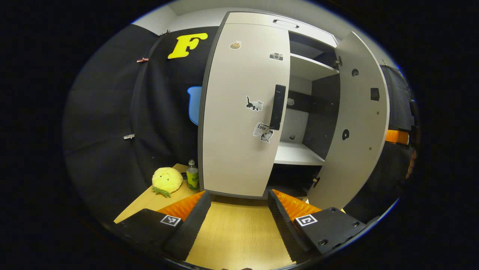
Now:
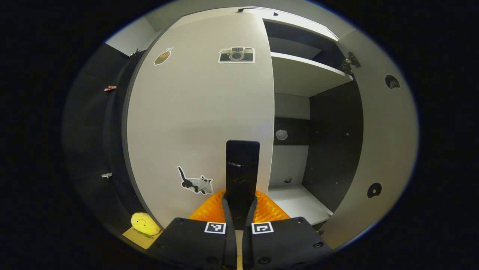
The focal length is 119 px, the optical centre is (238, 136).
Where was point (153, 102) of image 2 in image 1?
[235, 69]
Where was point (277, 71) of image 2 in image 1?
[293, 64]
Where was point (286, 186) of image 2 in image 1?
[291, 142]
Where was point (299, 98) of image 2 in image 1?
[306, 80]
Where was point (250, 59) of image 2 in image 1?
[282, 59]
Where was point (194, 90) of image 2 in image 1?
[258, 68]
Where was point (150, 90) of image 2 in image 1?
[232, 62]
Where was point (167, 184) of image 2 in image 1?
[236, 109]
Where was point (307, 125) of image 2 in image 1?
[309, 98]
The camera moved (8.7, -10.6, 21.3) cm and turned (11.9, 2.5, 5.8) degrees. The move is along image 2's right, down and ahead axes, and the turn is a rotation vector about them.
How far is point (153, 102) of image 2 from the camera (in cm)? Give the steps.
Same point in image 1: (235, 69)
Lens distortion: too large to triangulate
Depth by eye ≈ 14.3 cm
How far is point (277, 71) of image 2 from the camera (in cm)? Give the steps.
Same point in image 1: (293, 64)
Lens distortion: too large to triangulate
Depth by eye ≈ 24.2 cm
